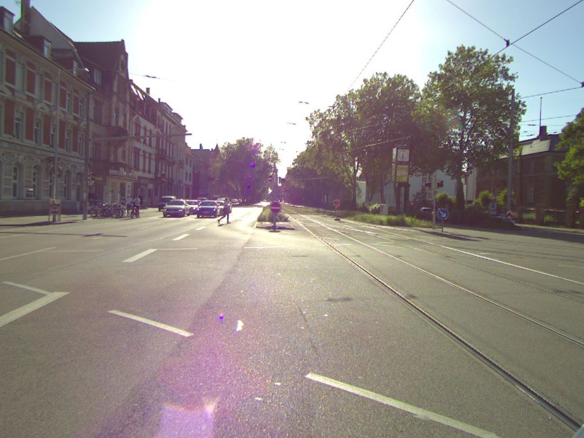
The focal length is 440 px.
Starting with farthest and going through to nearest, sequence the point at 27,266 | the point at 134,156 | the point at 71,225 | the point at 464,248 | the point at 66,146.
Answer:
the point at 134,156 → the point at 66,146 → the point at 71,225 → the point at 464,248 → the point at 27,266

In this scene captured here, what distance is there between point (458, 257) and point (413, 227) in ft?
49.4

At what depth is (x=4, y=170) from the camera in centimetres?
2687

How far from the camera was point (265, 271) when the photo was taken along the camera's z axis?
8905 mm

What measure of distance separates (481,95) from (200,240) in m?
36.3

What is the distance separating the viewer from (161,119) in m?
67.4

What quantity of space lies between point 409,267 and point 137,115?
5150 centimetres

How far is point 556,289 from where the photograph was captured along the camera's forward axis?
8814 millimetres

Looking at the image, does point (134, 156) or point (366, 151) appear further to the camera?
point (366, 151)

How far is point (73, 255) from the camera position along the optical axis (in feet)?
33.2

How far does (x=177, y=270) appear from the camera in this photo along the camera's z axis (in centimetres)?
868

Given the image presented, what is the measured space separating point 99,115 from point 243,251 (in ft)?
122

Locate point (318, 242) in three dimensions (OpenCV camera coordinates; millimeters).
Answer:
(874, 792, 15512)

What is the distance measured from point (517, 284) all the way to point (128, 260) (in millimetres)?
7809

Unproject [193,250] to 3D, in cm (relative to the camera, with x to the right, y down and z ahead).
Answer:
(-272, 82, 1205)

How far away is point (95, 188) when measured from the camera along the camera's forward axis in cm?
4380

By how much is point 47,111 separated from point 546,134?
67.8 m

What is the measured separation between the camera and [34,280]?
7100mm

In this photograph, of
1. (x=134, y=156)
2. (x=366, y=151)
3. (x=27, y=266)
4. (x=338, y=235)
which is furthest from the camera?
(x=366, y=151)

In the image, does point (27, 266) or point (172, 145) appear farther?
point (172, 145)

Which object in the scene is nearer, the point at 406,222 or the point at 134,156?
the point at 406,222

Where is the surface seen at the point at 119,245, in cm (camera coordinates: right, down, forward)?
(-511, 75, 1270)

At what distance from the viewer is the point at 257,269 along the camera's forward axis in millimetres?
9122
